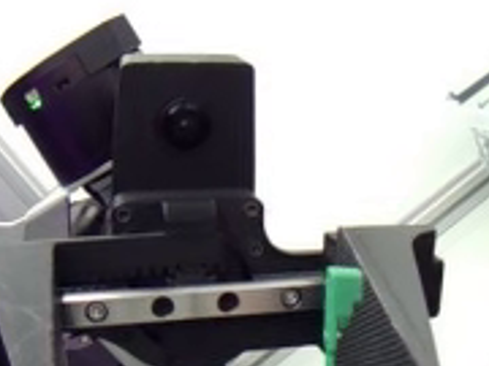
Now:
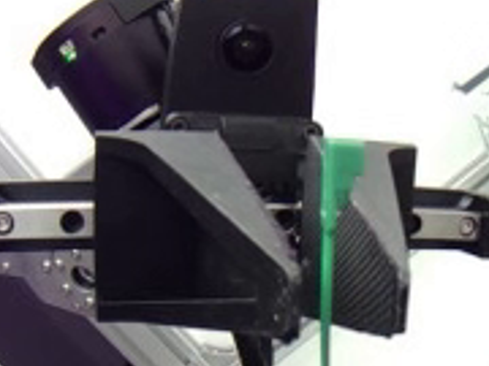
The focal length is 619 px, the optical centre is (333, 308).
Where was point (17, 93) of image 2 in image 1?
hidden
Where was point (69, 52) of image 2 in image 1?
moved
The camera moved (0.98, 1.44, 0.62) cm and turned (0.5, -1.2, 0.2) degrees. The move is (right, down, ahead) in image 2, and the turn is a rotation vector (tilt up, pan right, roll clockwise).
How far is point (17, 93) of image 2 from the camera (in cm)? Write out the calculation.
Same point in image 1: hidden, so can't triangulate
Depth ≈ 68.8 cm
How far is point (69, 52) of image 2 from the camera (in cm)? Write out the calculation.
Same point in image 1: it moved, so can't triangulate
Depth ≈ 21.3 cm
